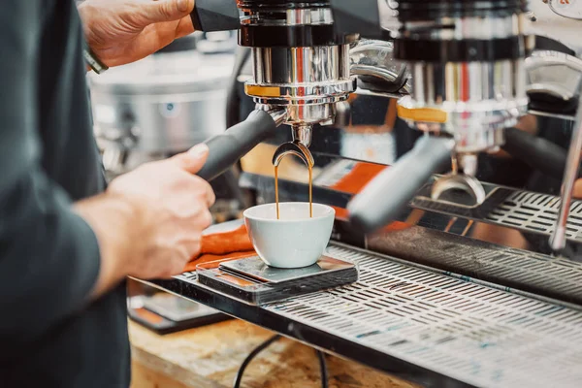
Side to side, the width of the white ceramic cup at pixel (x=289, y=233) is about 0.08 m.
Measured across, the black portafilter handle at pixel (x=399, y=183) comes to 0.03 m.
At full length, the scale platform at pixel (x=274, y=278) measures close to 0.16 m.
The white ceramic cup at pixel (x=289, y=233) sits 1.38 m from the camera.
